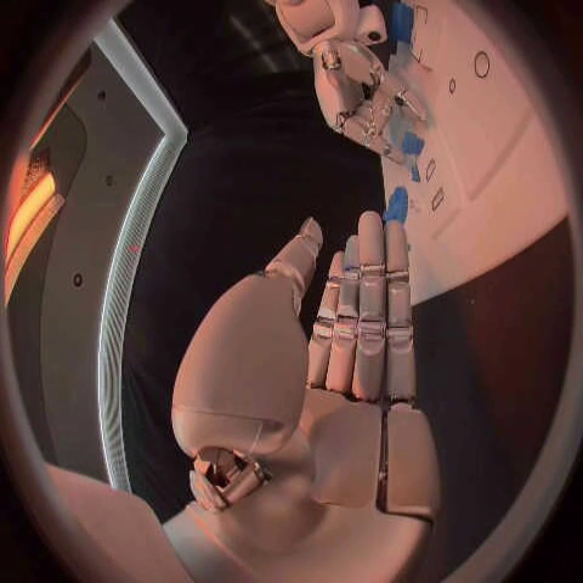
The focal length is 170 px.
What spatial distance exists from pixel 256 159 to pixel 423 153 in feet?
3.217

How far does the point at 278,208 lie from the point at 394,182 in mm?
593

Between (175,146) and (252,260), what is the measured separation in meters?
1.605

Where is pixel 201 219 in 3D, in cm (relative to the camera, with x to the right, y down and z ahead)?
(-57.6, -35.3, 87.1)

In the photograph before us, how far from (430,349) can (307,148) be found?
100.0 centimetres

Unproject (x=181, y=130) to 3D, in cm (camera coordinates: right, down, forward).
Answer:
(-130.1, -147.5, 125.4)

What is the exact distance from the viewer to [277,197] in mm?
792

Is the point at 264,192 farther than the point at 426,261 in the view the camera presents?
Yes

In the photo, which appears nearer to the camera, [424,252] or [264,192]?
[424,252]

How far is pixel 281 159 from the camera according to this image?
844 mm

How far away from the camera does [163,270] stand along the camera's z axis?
0.863m

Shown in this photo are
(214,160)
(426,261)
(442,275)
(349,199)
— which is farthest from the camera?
(214,160)

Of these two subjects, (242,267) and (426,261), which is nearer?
(426,261)

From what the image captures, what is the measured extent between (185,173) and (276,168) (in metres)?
0.851

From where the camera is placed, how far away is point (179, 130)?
1.232 metres

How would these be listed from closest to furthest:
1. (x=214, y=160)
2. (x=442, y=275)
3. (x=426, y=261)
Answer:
(x=442, y=275), (x=426, y=261), (x=214, y=160)

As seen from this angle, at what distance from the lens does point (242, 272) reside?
741mm

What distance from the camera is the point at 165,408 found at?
68.7cm

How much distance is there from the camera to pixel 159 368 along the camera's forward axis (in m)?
0.742

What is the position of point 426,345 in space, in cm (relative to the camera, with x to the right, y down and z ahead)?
(16.1, 5.3, 15.9)

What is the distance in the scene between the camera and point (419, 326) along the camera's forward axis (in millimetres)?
182

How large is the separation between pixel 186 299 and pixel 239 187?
591 millimetres

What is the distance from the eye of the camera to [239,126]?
39.51 inches
